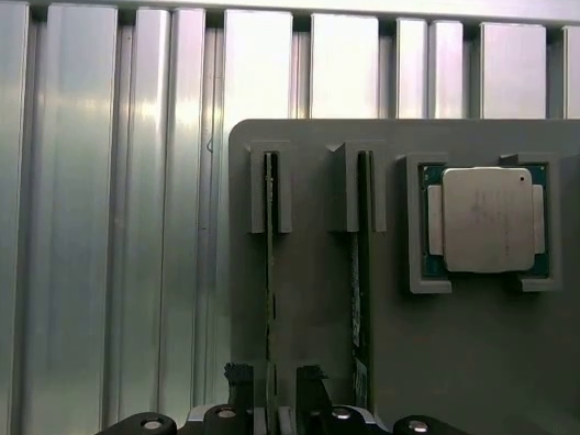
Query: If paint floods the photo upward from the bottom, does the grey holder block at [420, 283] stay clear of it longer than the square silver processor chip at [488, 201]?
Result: No
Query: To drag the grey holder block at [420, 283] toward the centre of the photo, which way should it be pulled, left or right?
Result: Left
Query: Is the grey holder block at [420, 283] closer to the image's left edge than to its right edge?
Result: No
